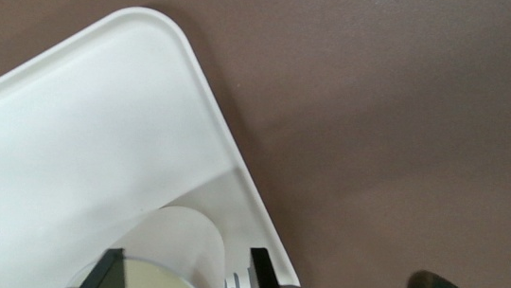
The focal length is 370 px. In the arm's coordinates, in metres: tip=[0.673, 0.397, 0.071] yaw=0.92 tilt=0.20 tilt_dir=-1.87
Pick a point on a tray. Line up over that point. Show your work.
Tray: pixel (32, 172)
Where the gripper would land: (186, 264)
Offset right in the picture ≈ -0.122 m
Offset up in the picture ≈ 0.018 m
Picture right, in the arm's axes = (cos(yaw), sin(yaw)) = (cos(0.92), sin(0.92)) = (0.606, 0.796)
Picture up, in the arm's axes = (-sin(yaw), cos(yaw)) = (-0.796, 0.606)
Move = offset right × picture right + offset up × picture up = -0.122 × (0.606, 0.796) + 0.018 × (-0.796, 0.606) = (-0.088, -0.086) m
Target = tip + move = (0.673, 0.397) + (-0.088, -0.086) = (0.585, 0.311) m
Distance to move = √((-0.088)² + (-0.086)²) = 0.123 m
Lined up before moving (within 0.02 m)? 0.123 ≥ 0.02, so no
